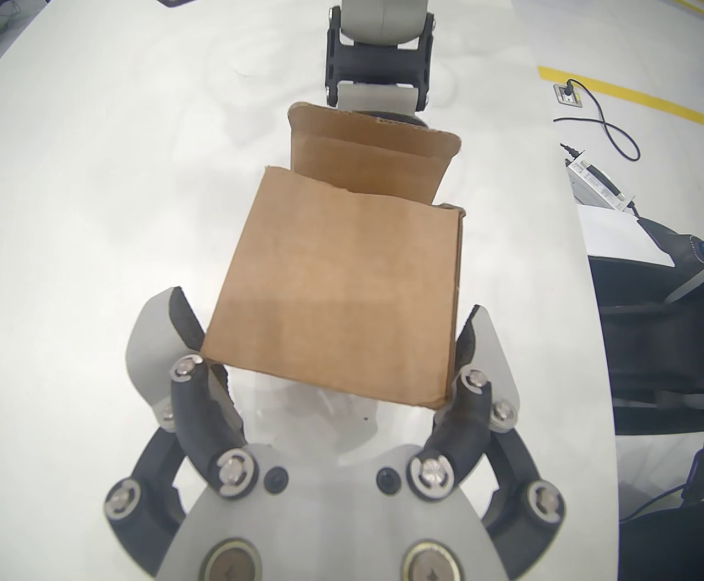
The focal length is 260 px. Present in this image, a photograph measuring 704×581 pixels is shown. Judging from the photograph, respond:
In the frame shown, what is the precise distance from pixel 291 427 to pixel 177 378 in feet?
0.315

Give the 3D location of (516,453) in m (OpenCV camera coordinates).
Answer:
(0.051, 0.045, 0.071)

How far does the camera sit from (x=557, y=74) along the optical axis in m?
1.119

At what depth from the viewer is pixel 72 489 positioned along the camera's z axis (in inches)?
5.30

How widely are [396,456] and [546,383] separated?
0.167 m

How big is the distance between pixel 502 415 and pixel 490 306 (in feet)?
0.407

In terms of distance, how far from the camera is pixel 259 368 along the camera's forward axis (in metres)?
0.085

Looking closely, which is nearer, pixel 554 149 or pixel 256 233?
pixel 256 233

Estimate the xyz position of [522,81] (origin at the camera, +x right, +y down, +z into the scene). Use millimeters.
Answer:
(196, -226, 258)

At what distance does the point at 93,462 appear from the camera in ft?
0.460

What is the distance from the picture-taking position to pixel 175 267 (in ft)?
0.583

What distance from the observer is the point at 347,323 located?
0.295 feet

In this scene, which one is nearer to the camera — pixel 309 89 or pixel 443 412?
pixel 443 412

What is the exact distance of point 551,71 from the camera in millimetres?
1124

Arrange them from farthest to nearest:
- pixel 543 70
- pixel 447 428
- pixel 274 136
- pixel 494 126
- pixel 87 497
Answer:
pixel 543 70 > pixel 494 126 > pixel 274 136 > pixel 87 497 > pixel 447 428

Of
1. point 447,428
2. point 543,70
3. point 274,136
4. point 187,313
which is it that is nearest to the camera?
point 447,428

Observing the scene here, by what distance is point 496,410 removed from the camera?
0.078 metres

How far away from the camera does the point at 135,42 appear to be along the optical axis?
24.0 cm

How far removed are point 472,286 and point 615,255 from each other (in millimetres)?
522

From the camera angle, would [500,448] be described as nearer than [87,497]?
Yes

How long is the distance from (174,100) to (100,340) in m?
0.208

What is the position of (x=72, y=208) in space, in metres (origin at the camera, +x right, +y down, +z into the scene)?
(-0.199, -0.065, 0.185)

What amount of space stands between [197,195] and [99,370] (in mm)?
134
